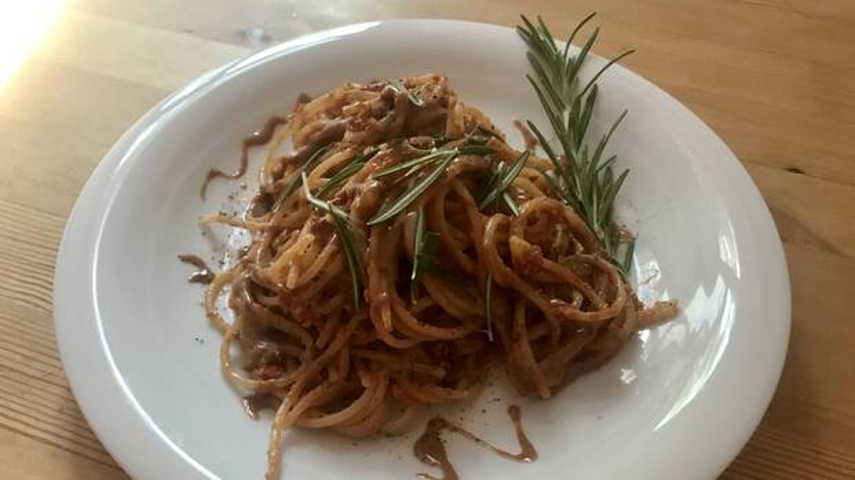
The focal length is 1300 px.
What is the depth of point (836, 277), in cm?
45.4
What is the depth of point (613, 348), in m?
0.422
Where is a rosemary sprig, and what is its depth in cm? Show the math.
Position in the image: (572, 132)
Edges: (539, 17), (624, 273)
Apparent size = sqrt((624 - 539)**2 + (273 - 17)**2) = 270 px
True size ~ 9.8 cm
Distance from the camera = focal length * true size / apparent size = 1300 * 9.8 / 270 = 47.2 cm
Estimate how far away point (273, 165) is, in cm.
47.4
